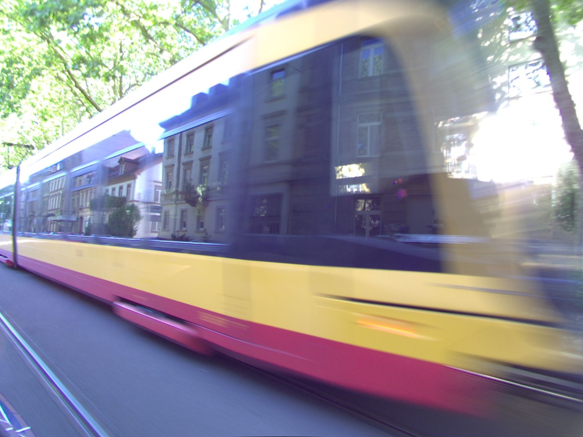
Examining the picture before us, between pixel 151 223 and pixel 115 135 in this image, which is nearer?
pixel 151 223

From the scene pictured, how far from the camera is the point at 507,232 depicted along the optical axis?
73.5 inches

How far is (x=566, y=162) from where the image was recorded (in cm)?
177

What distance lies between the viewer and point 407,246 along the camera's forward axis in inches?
84.2

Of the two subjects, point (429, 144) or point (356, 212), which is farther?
point (356, 212)

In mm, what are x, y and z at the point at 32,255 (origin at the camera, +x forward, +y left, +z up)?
(8707, 6309, -876)

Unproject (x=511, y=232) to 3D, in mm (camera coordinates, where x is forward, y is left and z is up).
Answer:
(1857, -1104, -69)

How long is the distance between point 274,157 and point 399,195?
385 cm

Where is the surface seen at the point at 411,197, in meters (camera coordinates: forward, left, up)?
(2.12, -0.69, 0.12)

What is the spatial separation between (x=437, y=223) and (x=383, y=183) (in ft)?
1.41

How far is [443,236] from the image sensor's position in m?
1.98

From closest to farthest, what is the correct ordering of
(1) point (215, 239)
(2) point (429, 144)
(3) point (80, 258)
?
(2) point (429, 144) → (1) point (215, 239) → (3) point (80, 258)

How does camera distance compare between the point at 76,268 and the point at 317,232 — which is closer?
the point at 317,232

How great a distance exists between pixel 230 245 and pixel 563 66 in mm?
2493

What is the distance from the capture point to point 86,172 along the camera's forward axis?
5980 mm

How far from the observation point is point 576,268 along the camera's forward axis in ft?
5.72

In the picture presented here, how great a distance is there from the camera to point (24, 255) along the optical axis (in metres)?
9.43

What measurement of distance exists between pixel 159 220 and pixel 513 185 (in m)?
3.65

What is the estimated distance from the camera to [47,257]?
7.63 metres

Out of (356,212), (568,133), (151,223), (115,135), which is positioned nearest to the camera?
(568,133)

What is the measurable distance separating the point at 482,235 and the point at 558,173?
435 millimetres

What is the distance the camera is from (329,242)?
2423mm

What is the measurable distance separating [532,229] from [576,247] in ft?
0.61
